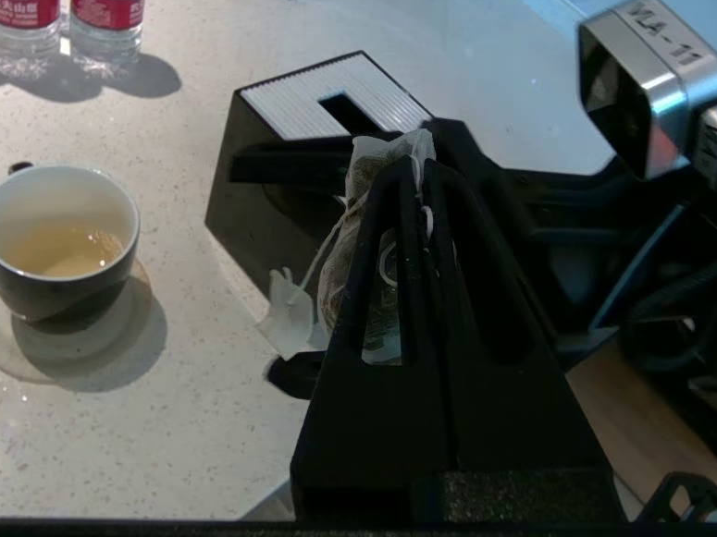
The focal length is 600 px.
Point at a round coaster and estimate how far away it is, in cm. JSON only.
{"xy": [43, 350], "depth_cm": 41.4}
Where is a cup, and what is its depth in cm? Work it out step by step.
Position in the image: (58, 214)
Opposite edges: (58, 165), (58, 320)
Span in the image = 320 − 165 = 155 px
True span ≈ 10.1 cm
Depth = focal length × true span ÷ span in the image = 600 × 10.1 ÷ 155 = 39.1 cm
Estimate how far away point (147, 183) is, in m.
0.528
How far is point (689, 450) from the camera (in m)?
1.527
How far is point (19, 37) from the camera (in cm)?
51.7
